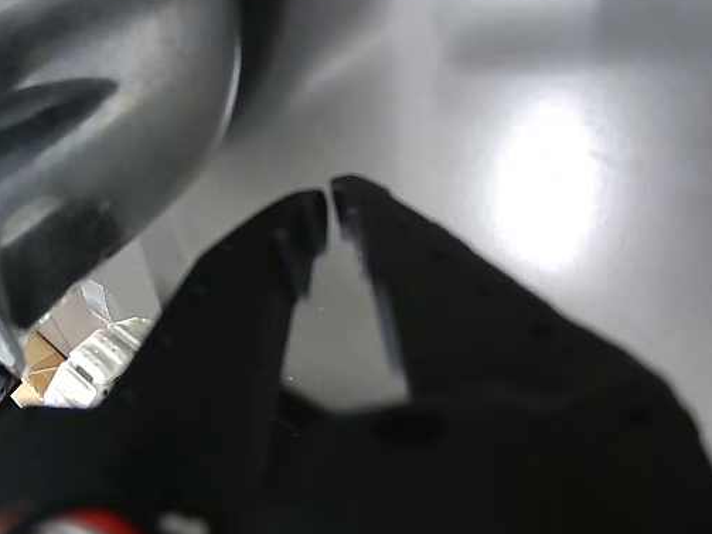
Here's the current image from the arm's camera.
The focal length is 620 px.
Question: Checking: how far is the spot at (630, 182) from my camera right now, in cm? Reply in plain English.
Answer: In camera coordinates, the spot at (630, 182) has a depth of 12 cm.

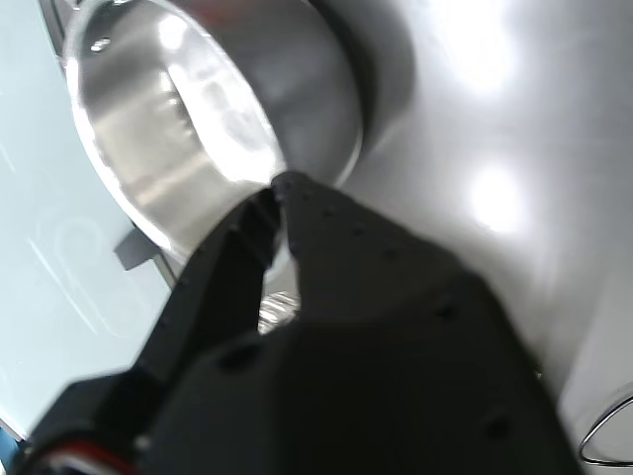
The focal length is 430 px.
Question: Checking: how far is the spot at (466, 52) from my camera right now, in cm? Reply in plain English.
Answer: In camera coordinates, the spot at (466, 52) has a depth of 20 cm.

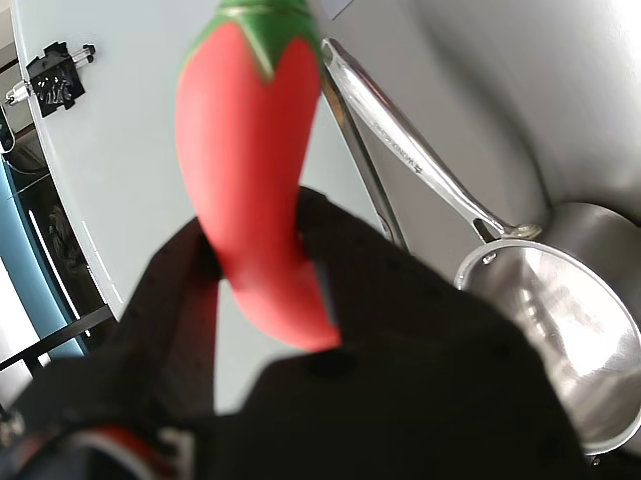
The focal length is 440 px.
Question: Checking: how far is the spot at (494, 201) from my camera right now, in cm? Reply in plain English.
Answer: In camera coordinates, the spot at (494, 201) has a depth of 40 cm.

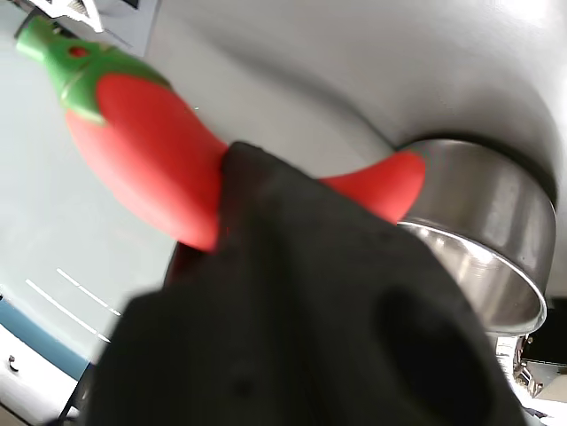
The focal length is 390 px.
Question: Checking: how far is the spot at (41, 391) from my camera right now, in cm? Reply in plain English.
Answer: In camera coordinates, the spot at (41, 391) has a depth of 258 cm.

